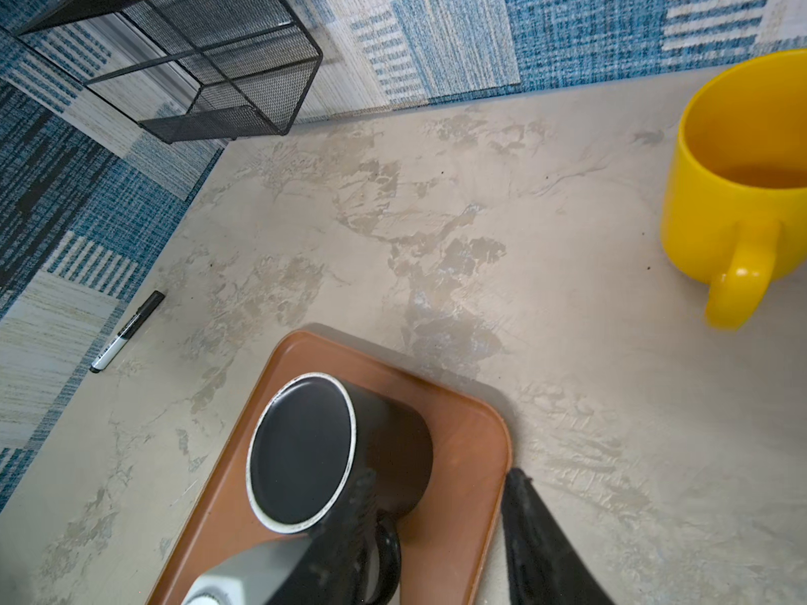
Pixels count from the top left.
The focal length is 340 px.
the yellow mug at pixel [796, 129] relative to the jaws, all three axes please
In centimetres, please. right: 20.2 / up: 8.1 / forward: 14.6
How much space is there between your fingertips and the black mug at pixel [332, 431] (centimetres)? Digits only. 11.3
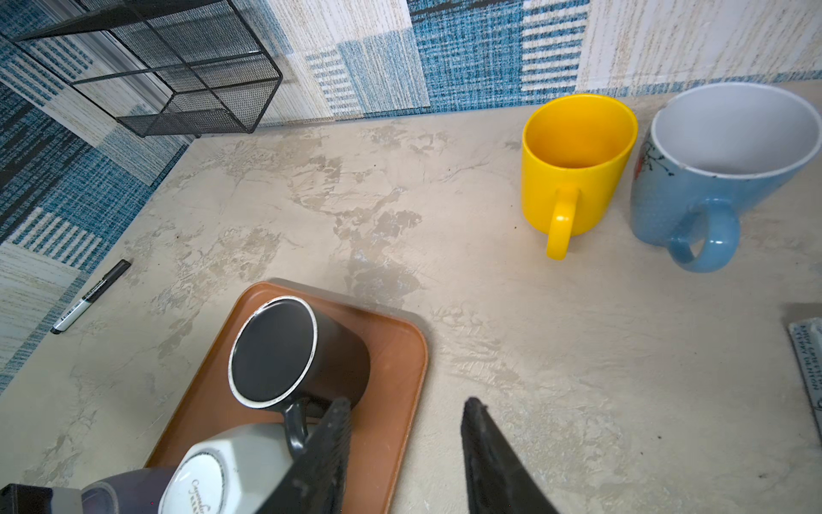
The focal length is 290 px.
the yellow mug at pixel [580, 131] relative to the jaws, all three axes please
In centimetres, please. right: 16.6 / up: 6.1 / forward: 22.5
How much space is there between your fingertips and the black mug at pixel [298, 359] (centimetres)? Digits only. 14.2
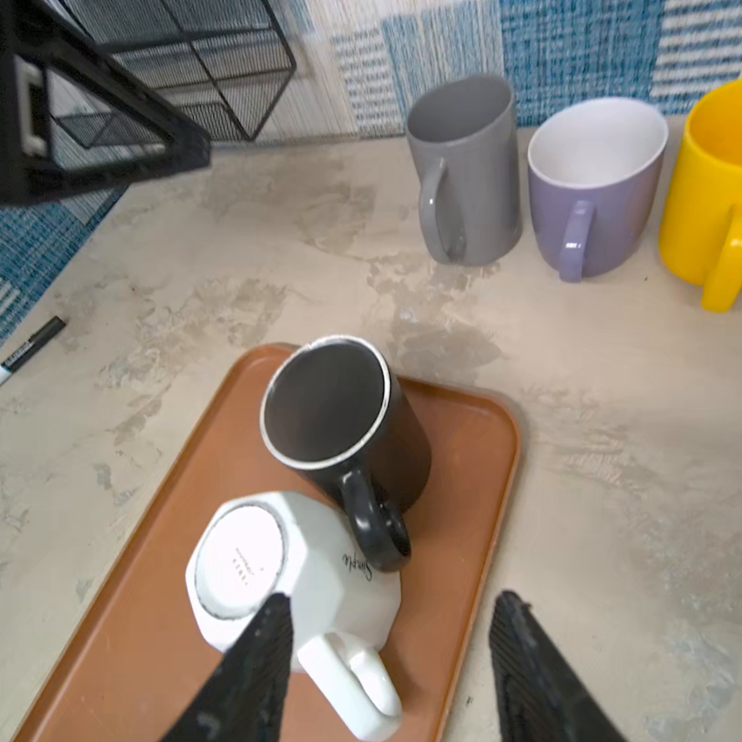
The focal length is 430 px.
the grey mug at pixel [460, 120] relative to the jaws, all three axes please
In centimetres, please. right: 5.9 / up: 10.4 / forward: 33.3
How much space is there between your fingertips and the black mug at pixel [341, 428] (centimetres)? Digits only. 13.7
